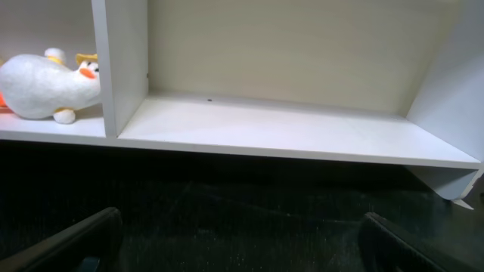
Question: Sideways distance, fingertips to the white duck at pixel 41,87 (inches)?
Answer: From here, 9.2 inches to the left.

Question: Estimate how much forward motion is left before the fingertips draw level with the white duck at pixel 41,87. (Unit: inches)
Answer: About 7.9 inches.

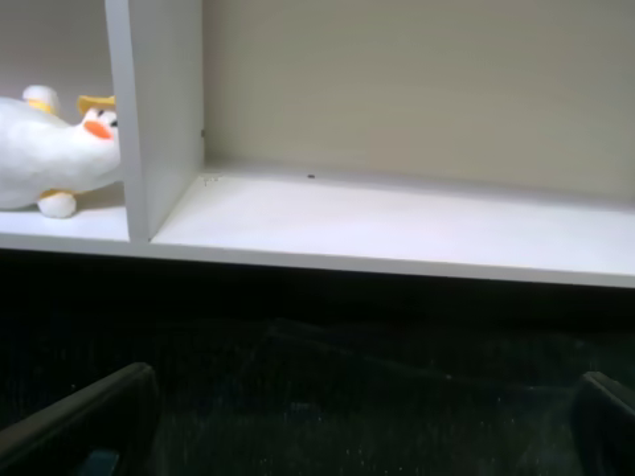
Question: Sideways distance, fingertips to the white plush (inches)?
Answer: From here, 9.2 inches to the left.

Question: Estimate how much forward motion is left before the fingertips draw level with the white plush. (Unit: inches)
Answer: About 7.9 inches.

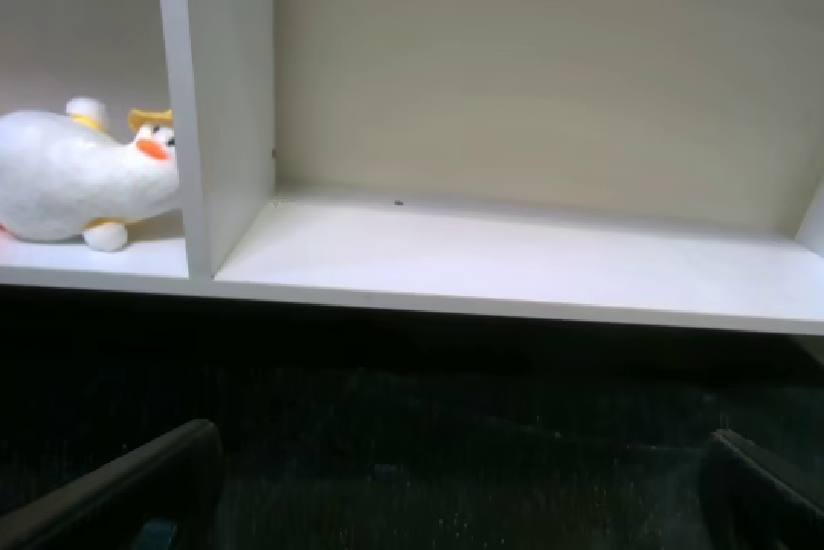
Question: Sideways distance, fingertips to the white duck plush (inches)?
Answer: From here, 9.0 inches to the left.

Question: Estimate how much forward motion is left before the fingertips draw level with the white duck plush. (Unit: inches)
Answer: About 8.0 inches.

